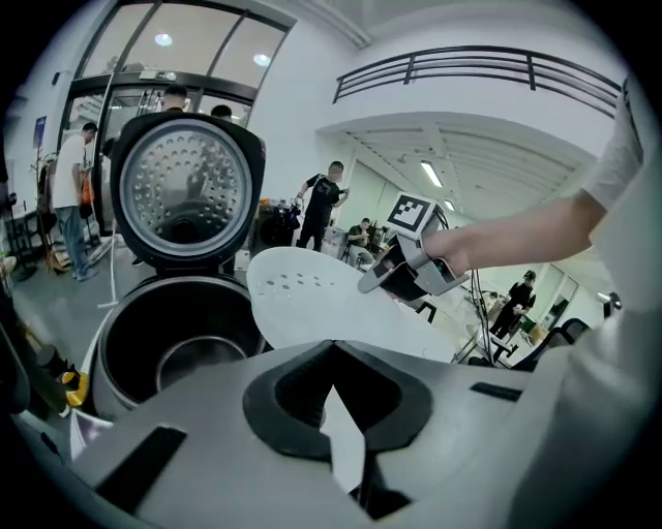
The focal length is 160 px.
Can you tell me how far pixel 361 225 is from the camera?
11.187 feet

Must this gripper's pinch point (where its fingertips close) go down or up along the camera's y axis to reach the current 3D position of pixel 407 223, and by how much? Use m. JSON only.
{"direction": "up", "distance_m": 0.112}

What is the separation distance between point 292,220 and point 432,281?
7.789 ft

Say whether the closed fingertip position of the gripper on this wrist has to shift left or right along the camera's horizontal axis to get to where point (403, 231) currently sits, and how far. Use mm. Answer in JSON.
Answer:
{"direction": "right", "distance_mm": 94}

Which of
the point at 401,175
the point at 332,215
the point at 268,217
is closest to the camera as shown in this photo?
the point at 268,217

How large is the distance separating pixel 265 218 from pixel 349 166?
2.364 metres

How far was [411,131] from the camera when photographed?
187.6 cm

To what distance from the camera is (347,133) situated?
2.744m

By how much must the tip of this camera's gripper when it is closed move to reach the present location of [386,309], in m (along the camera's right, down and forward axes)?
(0.086, 0.026, 0.149)

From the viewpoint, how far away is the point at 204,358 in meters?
0.233

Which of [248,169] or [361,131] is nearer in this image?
[248,169]

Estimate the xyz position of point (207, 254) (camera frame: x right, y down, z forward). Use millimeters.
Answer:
(-240, -18, 252)

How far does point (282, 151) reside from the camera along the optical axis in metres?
2.302

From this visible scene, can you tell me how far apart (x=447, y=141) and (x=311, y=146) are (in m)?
2.327

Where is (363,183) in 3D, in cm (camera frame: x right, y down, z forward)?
(80.6, -211.2, 375.0)

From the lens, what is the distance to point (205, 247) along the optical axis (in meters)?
0.248

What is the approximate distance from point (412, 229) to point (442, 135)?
8.893 ft

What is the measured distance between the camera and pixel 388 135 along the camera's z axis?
229.4cm

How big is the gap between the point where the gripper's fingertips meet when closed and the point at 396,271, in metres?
0.166

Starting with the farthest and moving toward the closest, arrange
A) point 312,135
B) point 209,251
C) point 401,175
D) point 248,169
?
1. point 401,175
2. point 312,135
3. point 209,251
4. point 248,169

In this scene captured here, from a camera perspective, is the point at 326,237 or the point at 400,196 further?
the point at 326,237

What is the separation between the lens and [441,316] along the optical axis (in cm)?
258.3

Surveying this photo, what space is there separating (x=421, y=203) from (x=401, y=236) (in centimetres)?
5.8

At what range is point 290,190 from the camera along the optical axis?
8.939 feet

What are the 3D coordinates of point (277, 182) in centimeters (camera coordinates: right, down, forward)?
(-98.6, -147.8, 253.0)

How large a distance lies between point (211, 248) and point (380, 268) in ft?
1.025

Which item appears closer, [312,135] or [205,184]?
[205,184]
